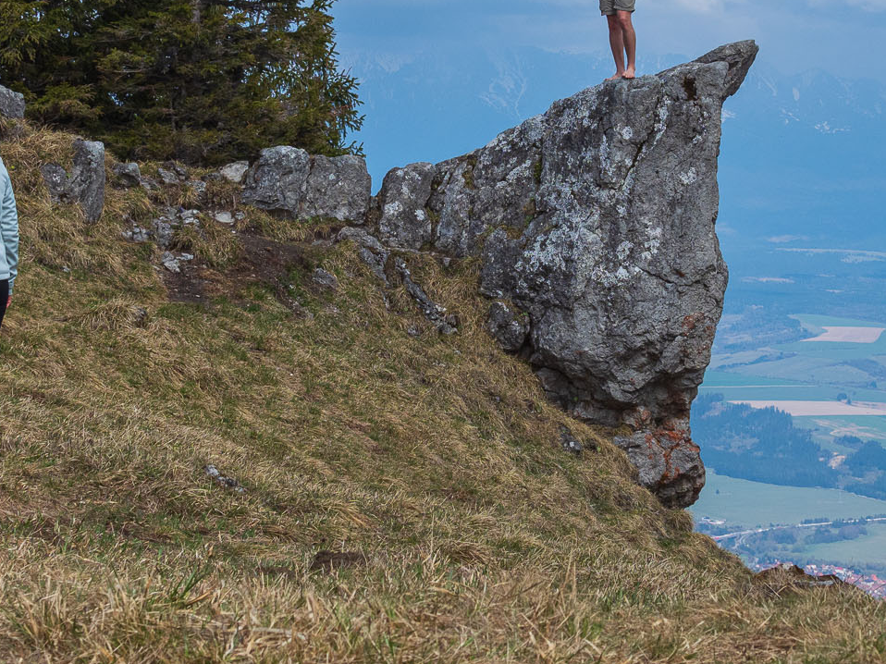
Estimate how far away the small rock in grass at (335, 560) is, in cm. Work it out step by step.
Edge pixels: (311, 560), (366, 560)
True size: about 38.7 cm
Size in the image = 366 - 311 = 55 px
Focal length: about 1110 px
Distance from the camera = focal length * true size / size in the image = 1110 * 38.7 / 55 = 781.0 cm
